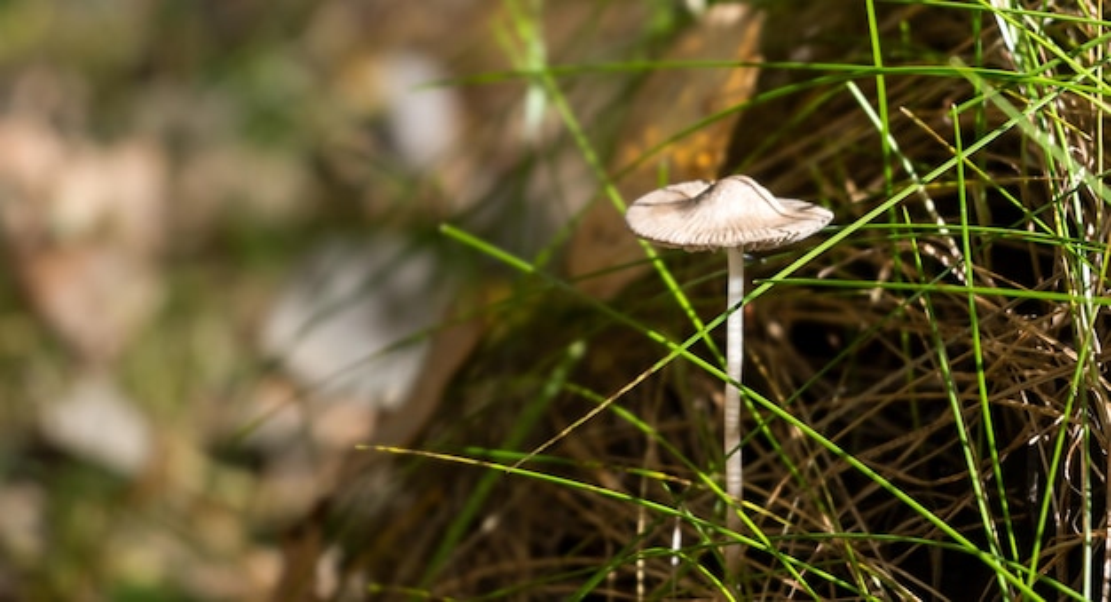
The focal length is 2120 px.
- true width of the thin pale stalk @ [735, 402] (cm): 0.2
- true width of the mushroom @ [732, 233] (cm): 2.9
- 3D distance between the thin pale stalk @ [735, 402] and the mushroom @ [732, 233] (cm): 3.6
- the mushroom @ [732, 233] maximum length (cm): 5.9
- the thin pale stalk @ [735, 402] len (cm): 5.3
